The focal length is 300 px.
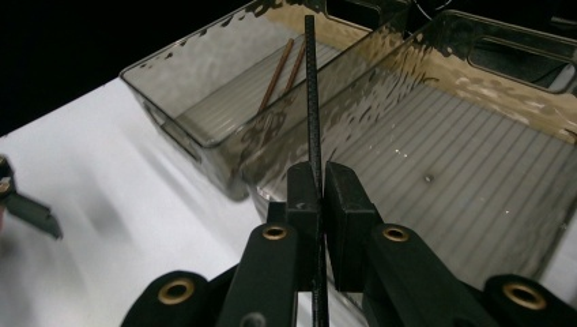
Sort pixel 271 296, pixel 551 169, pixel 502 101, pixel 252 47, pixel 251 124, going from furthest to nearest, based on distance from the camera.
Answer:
1. pixel 252 47
2. pixel 502 101
3. pixel 551 169
4. pixel 251 124
5. pixel 271 296

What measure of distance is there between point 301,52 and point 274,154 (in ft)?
0.772

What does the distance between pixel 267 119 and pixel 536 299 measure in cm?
19.1

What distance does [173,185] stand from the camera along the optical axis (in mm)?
284

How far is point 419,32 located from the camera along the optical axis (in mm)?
264

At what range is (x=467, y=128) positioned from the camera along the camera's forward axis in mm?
280

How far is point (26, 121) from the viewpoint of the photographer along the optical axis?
16.36 inches

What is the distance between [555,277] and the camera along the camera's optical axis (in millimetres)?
195

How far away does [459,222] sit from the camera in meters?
0.225

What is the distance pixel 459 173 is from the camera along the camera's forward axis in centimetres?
25.1

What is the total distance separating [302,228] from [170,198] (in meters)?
0.230

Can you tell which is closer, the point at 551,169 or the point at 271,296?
the point at 271,296

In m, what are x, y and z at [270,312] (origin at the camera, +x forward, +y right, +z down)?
(0.047, -0.003, 0.024)

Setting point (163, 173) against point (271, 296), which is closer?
point (271, 296)

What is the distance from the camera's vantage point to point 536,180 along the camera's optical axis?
0.778 feet

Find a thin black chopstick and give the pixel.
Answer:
[312, 87]

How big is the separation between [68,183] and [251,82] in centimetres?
22.7

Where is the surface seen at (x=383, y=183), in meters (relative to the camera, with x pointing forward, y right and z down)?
(0.255, 0.082, 0.016)
